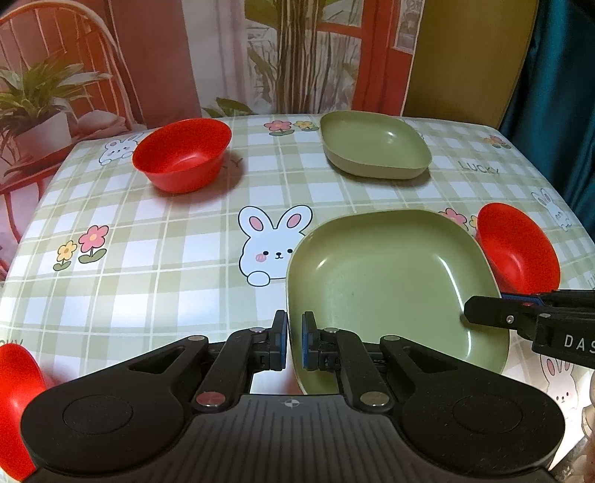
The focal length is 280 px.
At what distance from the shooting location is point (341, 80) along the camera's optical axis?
0.432 metres

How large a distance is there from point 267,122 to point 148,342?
36.0cm

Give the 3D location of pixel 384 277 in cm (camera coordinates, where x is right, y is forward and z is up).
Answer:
(6.6, 19.1, -1.9)

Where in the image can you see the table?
[149, 260]

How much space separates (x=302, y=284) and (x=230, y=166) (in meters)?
0.214

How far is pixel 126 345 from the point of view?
0.195 metres

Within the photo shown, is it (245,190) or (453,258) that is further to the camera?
(245,190)

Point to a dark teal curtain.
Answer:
[558,93]

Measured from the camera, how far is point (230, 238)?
0.265 meters

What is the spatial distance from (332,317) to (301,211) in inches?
5.59

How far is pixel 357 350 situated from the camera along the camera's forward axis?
0.283ft

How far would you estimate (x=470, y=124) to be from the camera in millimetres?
488

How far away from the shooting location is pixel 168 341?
7.93 inches

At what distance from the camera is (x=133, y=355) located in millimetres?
191

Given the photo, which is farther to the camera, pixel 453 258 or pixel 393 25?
pixel 393 25

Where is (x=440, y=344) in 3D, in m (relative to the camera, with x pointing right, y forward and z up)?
(0.101, 0.164, -0.064)

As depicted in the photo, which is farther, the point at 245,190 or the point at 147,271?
the point at 245,190

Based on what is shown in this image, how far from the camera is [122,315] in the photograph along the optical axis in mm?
210

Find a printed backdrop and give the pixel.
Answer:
[112,56]

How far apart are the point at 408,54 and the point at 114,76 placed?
0.524 metres
